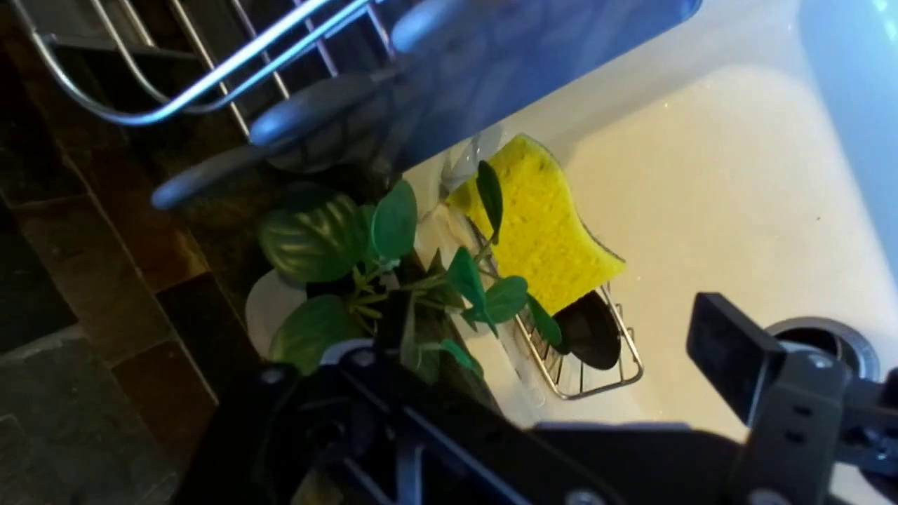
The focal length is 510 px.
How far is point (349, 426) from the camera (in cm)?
11.5
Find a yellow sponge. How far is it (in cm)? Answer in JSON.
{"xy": [534, 229], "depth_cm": 35.0}
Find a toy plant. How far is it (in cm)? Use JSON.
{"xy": [466, 275], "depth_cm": 25.6}
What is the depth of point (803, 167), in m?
0.44
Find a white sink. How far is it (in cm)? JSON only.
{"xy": [702, 210], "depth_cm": 47.6}
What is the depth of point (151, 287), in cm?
32.8
